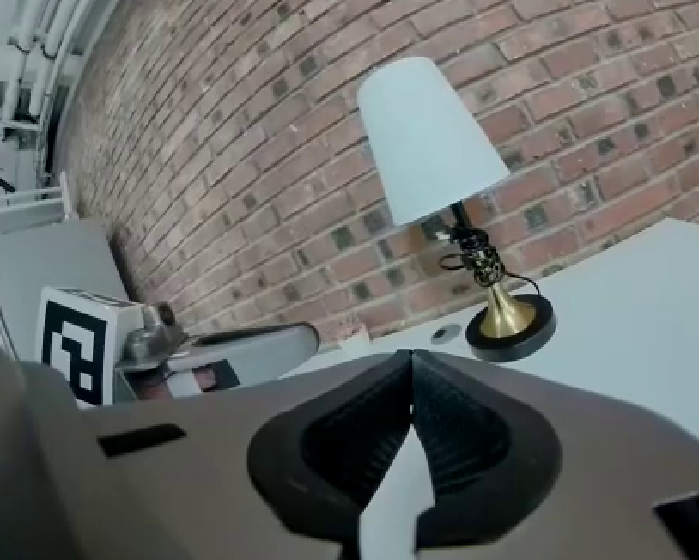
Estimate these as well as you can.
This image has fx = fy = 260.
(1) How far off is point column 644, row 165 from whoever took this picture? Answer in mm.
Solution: around 239 mm
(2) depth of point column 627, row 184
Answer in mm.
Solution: around 268 mm
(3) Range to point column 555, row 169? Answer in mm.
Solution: around 319 mm
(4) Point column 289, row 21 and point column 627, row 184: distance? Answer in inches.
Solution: around 30.5 in
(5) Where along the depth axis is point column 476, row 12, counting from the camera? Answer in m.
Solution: around 0.264 m
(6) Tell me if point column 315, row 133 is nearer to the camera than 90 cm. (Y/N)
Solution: Y
